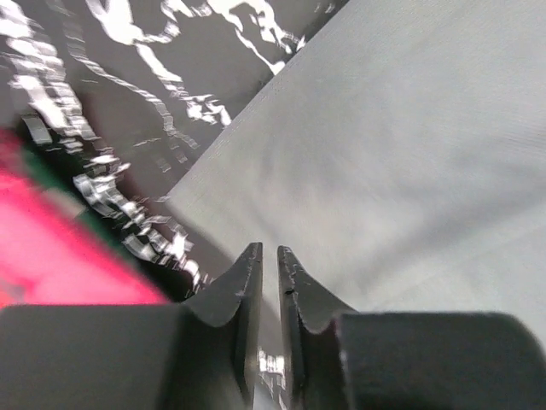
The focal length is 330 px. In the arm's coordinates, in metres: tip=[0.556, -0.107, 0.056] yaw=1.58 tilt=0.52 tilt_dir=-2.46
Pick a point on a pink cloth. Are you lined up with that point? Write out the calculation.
Pink cloth: at (51, 248)
Spot straight below the gripper: (296, 209)
Error right in the image ≈ -0.157 m
Error up in the image ≈ -0.041 m
Image right, in the arm's axes = (cos(yaw), sin(yaw)) = (cos(1.58), sin(1.58)) = (-0.009, 1.000)
Image up, in the arm's axes = (-sin(yaw), cos(yaw)) = (-1.000, -0.009)
Move = error right * image right + error up * image up = -0.157 * (-0.009, 1.000) + (-0.041) * (-1.000, -0.009) = (0.042, -0.157) m
Goal = tip + move = (0.556, -0.107) + (0.042, -0.157) = (0.598, -0.264) m
Distance to move = sqrt(0.042^2 + (-0.157)^2) = 0.163 m
Lined up (within 0.02 m)? 0.163 >= 0.02, so no
